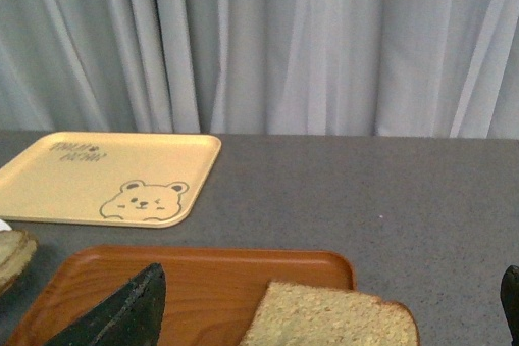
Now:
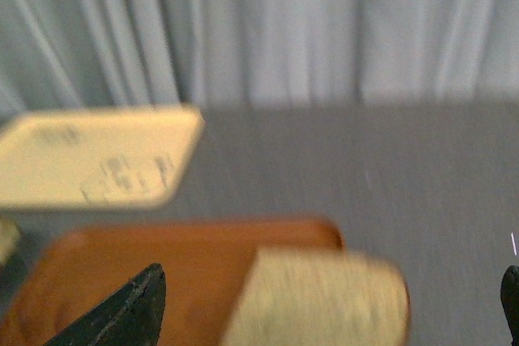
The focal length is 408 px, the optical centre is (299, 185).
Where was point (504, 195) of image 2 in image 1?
out of view
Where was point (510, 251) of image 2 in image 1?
out of view
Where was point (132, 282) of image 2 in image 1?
on the gripper
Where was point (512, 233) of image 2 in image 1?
out of view
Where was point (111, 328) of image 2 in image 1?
on the gripper
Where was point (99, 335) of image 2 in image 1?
on the gripper
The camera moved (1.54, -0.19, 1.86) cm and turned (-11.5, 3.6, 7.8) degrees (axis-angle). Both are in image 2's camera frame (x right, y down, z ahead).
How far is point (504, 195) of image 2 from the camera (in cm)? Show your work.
In image 1: out of view, so can't triangulate
Depth: about 40.9 cm
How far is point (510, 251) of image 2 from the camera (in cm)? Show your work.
In image 1: out of view, so can't triangulate
Depth: about 36.1 cm
